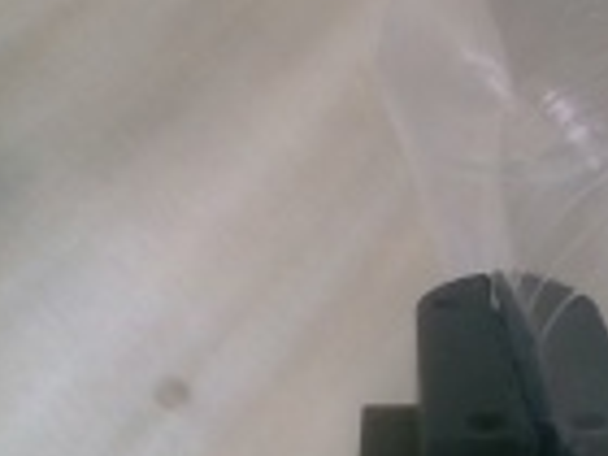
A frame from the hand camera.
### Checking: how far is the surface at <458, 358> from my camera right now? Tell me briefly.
About 0.092m from the camera.

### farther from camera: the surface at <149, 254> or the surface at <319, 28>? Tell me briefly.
The surface at <319, 28>, I'd say.

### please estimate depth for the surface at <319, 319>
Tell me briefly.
Maybe 0.198m.

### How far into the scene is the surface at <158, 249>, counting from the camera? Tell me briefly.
0.198m or so.

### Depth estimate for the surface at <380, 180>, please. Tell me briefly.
I'd say 0.221m.

